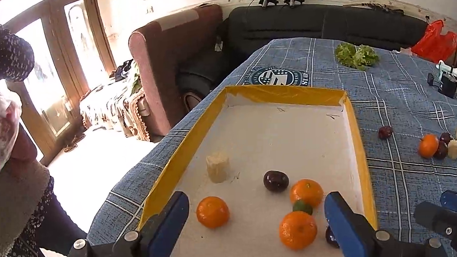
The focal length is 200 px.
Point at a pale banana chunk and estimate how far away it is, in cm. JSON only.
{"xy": [218, 167], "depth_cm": 23.6}
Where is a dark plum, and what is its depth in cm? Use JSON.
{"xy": [275, 180], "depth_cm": 22.3}
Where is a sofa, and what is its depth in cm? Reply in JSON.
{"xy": [323, 23], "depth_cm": 126.3}
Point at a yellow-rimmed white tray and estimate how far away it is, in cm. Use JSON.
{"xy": [362, 154], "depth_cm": 21.0}
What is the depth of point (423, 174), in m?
0.215
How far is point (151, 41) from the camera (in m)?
1.022
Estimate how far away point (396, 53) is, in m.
0.558
